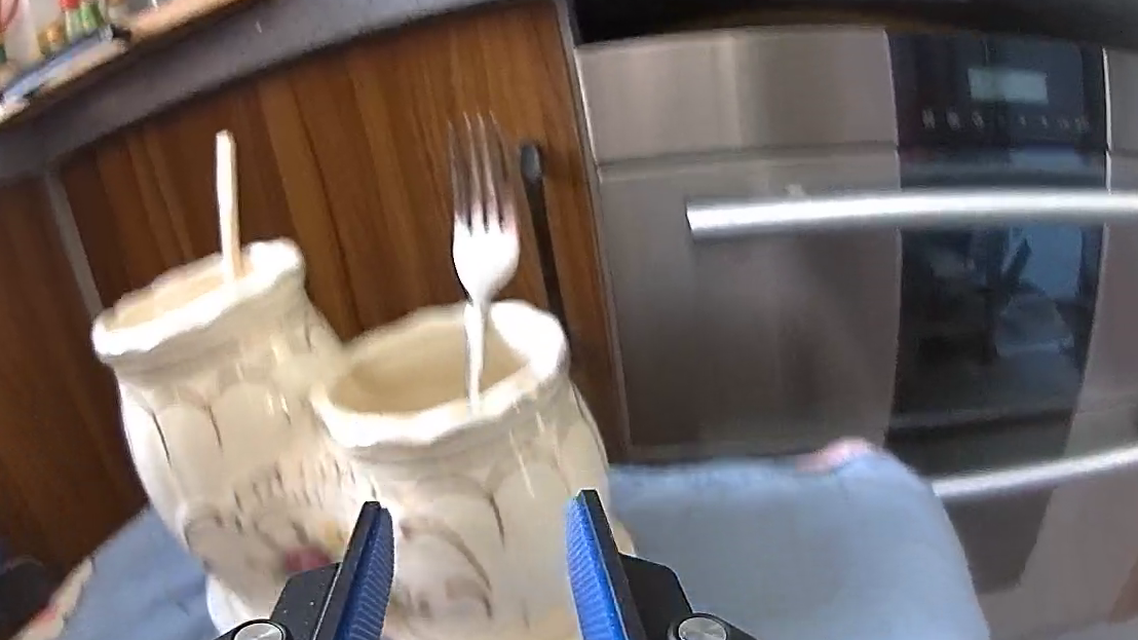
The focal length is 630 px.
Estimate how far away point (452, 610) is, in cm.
18.3
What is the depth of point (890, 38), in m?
0.291
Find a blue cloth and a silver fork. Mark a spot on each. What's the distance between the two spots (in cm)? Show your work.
Blue cloth: at (844, 565), depth ≈ 21.6 cm
Silver fork: at (485, 264), depth ≈ 21.4 cm
Offset in the image plane ≈ 18.5 cm
Depth offset = 21.6 - 21.4 = 0.2 cm
Total distance = sqrt(offset in the image plane^2 + depth offset^2) = sqrt(18.5^2 + 0.2^2) = 18.5 cm
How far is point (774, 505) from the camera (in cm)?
25.8
